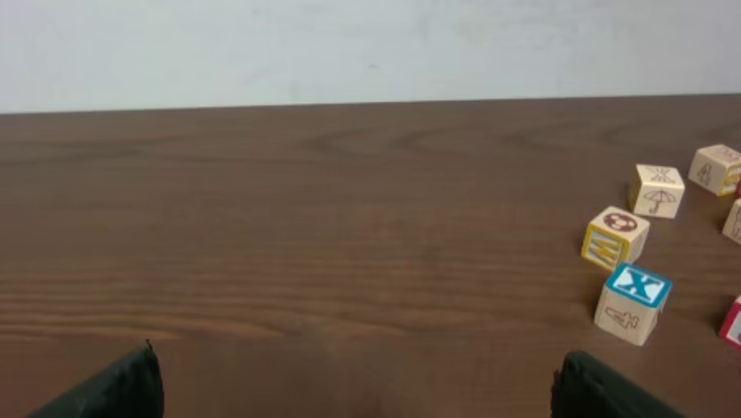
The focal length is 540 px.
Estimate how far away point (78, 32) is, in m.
0.567
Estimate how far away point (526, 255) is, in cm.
37.5
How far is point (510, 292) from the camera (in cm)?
34.5
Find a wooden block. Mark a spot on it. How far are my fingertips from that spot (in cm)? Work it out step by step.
Where the fingertips would meet: pixel (353, 378), depth ≈ 9.5 cm
Wooden block: pixel (615, 234), depth ≈ 34.5 cm
Forward = object depth - fingertip depth = 34.5 - 9.5 = 25.0 cm
Right of the fingertips ≈ 16.7 cm
Down from the fingertips ≈ -0.4 cm
Distance = √(forward² + right² + down²) = √(25.0² + 16.7² + (-0.4)²) = 30.1 cm
